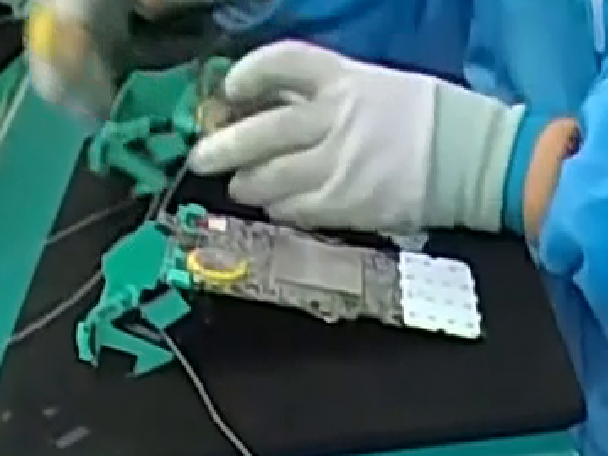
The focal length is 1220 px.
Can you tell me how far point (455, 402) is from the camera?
484 mm

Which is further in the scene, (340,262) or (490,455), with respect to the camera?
(340,262)

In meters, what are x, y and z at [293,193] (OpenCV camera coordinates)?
(-0.005, -0.016, 0.565)

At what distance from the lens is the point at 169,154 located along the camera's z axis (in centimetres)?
58.0

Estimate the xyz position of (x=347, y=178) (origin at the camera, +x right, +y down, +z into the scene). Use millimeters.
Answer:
(19, -22, 550)

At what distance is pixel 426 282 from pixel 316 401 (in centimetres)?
8.3

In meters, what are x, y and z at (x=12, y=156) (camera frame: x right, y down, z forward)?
(-0.183, -0.045, 0.768)

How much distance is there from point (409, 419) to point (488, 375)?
0.141 ft

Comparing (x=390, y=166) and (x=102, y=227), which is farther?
(x=102, y=227)

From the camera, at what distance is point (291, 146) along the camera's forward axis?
56.1 centimetres

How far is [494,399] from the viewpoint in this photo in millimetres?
486

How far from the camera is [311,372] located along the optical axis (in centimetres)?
49.9

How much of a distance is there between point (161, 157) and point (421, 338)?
0.524 ft

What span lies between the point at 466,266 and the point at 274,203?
0.10m

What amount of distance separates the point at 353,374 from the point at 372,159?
0.333 feet

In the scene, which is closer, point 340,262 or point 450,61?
point 340,262

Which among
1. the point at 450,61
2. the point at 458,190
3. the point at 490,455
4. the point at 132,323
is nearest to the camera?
the point at 490,455

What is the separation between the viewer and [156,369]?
52.2 cm

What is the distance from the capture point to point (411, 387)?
48.9 cm

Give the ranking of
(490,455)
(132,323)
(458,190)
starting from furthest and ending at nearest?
(458,190) → (132,323) → (490,455)

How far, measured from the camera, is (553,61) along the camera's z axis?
686 mm

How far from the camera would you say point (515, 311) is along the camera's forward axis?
53.5cm

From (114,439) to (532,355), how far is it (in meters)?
0.17
